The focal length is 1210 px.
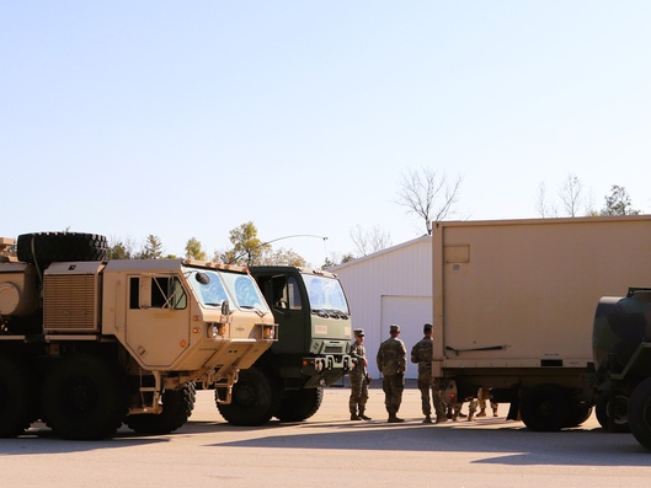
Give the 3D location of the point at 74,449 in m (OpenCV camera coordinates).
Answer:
(-3.37, 2.76, 16.22)

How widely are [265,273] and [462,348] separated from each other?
4.31 meters

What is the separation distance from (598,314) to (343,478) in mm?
4940

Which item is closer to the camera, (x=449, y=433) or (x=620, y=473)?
(x=620, y=473)

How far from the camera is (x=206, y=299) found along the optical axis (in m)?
17.6

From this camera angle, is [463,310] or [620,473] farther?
[463,310]

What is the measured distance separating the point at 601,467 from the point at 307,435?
6.14 metres

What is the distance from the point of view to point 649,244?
1852 cm

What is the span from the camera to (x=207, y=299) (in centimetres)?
1764

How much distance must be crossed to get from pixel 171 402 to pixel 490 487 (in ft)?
25.8

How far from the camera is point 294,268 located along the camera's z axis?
2176 cm

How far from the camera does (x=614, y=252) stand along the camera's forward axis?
18.7m

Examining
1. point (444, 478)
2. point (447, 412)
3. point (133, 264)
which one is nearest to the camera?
point (444, 478)

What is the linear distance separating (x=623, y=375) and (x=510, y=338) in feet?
12.4

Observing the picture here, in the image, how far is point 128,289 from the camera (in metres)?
17.5

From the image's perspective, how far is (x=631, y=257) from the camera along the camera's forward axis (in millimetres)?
18574

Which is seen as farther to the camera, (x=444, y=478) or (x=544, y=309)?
(x=544, y=309)

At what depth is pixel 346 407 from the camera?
2765 centimetres

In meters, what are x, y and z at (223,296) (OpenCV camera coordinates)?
(-1.53, 0.80, 18.15)

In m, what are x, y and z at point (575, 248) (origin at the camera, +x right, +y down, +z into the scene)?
(3.91, 0.08, 18.91)

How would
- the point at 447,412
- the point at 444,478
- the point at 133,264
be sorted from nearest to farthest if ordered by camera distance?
the point at 444,478
the point at 133,264
the point at 447,412

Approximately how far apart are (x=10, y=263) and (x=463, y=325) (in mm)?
7158

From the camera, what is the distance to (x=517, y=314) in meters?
19.0
